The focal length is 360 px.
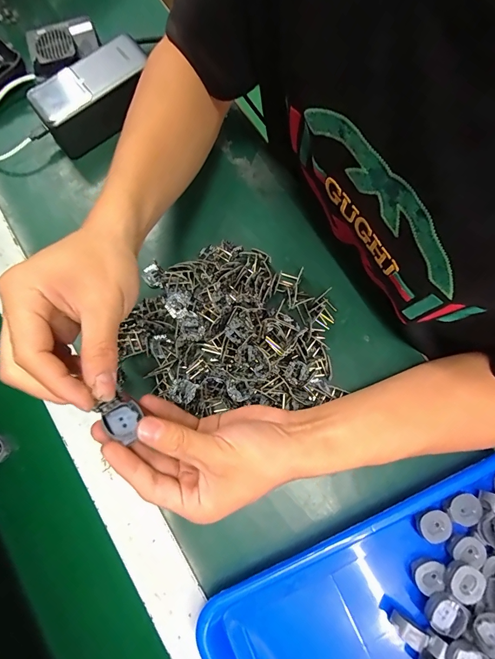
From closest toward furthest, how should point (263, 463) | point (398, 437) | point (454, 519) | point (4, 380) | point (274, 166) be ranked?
point (4, 380)
point (263, 463)
point (398, 437)
point (454, 519)
point (274, 166)

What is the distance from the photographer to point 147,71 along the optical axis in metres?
0.33

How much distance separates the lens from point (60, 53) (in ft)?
1.32

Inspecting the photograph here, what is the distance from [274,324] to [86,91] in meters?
0.31

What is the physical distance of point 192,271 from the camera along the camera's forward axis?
36.8cm

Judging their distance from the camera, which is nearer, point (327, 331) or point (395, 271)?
point (395, 271)

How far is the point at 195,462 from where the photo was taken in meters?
0.23

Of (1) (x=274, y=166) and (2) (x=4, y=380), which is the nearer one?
(2) (x=4, y=380)

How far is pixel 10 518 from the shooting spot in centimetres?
33.7

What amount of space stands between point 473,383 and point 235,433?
0.20 meters

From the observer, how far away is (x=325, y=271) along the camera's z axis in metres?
0.38

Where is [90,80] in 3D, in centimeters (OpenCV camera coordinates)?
(-16.4, -25.8, 38.1)

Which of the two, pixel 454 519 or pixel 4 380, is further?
pixel 454 519

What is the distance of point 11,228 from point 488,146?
1.424 ft

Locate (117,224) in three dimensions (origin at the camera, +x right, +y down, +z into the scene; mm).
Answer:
(-88, -71, 245)

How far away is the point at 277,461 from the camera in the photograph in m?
0.24

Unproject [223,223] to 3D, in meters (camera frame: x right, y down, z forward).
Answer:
(-0.027, -0.117, 0.400)

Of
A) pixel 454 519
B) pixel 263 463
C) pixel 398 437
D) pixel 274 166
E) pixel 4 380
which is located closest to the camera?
pixel 4 380

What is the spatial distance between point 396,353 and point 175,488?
0.804 ft

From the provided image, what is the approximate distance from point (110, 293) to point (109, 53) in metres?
0.32

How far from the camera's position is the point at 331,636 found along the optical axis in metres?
0.31

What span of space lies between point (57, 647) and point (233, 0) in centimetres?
55.9

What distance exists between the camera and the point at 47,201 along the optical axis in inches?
15.89
